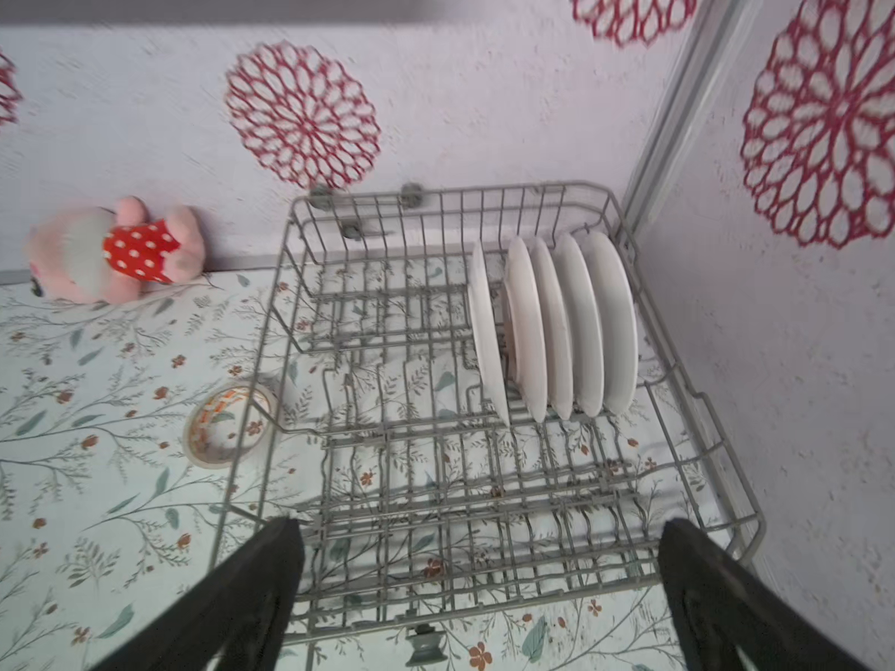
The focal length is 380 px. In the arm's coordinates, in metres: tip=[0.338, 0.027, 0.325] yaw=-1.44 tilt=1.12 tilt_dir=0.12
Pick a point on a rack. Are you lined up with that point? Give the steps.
Rack: at (461, 515)
Spot straight below the gripper: (474, 605)
Error right in the picture ~ -0.013 m
Error up in the picture ~ 0.069 m
Picture right, in the arm's axes = (cos(yaw), sin(yaw)) = (cos(-1.44), sin(-1.44)) = (0.130, -0.991)
Picture up, in the arm's axes = (-sin(yaw), cos(yaw)) = (0.991, 0.130)
Move = error right * picture right + error up * picture up = -0.013 * (0.130, -0.991) + 0.069 * (0.991, 0.130) = (0.067, 0.022) m
Target = tip + move = (0.338, 0.027) + (0.067, 0.022) = (0.405, 0.049) m
Distance to move = sqrt(0.067**2 + 0.022**2) = 0.071 m
Lined up (within 0.02 m)? 0.071 >= 0.02, so no
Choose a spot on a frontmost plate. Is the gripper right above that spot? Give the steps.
Frontmost plate: at (480, 308)
Spot straight below the gripper: (474, 605)
Error right in the picture ~ 0.005 m
Error up in the picture ~ 0.188 m
Picture right, in the arm's axes = (cos(yaw), sin(yaw)) = (cos(-1.44), sin(-1.44)) = (0.130, -0.991)
Picture up, in the arm's axes = (-sin(yaw), cos(yaw)) = (0.991, 0.130)
Move = error right * picture right + error up * picture up = 0.005 * (0.130, -0.991) + 0.188 * (0.991, 0.130) = (0.187, 0.019) m
Target = tip + move = (0.338, 0.027) + (0.187, 0.019) = (0.525, 0.046) m
Distance to move = sqrt(0.187**2 + 0.019**2) = 0.188 m
Lined up (within 0.02 m)? 0.188 >= 0.02, so no
